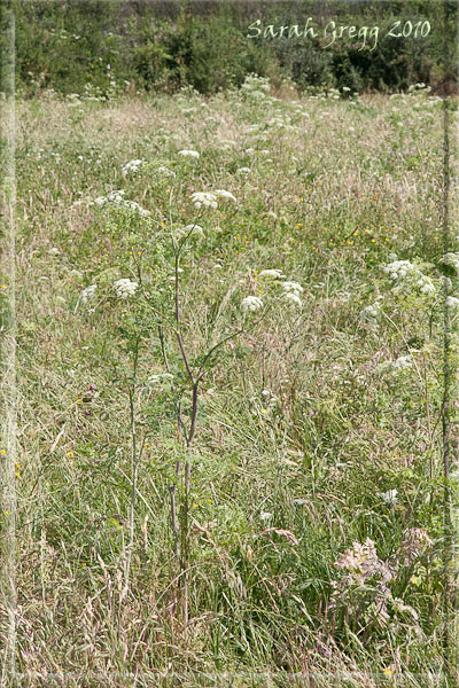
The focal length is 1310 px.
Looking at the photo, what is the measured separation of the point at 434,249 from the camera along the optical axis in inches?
350

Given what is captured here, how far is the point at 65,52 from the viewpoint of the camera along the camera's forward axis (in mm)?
27719

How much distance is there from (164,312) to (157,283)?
25 centimetres

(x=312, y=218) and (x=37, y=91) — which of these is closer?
(x=312, y=218)

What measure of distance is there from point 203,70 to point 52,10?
19.6 feet

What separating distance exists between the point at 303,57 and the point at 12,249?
19.2 m

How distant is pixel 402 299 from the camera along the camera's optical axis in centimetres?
414

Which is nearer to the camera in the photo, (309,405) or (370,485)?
(370,485)

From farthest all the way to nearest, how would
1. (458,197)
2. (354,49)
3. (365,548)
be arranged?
(354,49) > (458,197) > (365,548)

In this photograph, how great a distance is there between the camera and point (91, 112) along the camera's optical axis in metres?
19.7

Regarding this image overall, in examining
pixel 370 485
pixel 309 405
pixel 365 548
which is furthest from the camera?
pixel 309 405

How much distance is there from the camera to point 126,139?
592 inches

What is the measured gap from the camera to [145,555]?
3848mm

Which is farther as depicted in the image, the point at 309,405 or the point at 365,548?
the point at 309,405

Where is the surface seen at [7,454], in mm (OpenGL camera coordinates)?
(-826, -412, -4879)

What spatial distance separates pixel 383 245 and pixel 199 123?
331 inches

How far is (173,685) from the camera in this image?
3.35 metres

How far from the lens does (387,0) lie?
32625 mm

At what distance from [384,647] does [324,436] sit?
1866mm

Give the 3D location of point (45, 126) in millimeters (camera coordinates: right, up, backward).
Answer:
(-2385, 2815, -16984)

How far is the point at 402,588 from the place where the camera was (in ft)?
12.6

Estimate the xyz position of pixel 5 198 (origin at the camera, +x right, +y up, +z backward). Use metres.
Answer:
(-1.74, 1.12, -10.15)

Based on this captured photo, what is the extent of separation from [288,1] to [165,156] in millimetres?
17296
